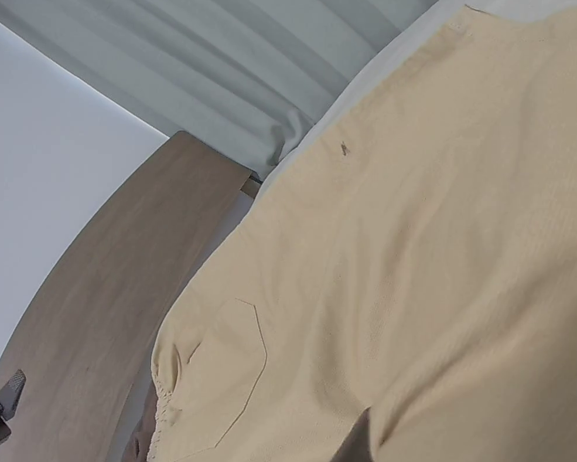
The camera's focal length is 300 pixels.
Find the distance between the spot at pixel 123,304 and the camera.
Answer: Looks like 0.939m.
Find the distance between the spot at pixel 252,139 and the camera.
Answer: Looks like 1.287m.
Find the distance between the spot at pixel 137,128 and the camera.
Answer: Looks like 1.379m.
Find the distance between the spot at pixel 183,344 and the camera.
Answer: Looks like 0.311m.
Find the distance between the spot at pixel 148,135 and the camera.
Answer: Looks like 1.388m.
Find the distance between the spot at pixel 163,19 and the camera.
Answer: Looks like 1.065m.
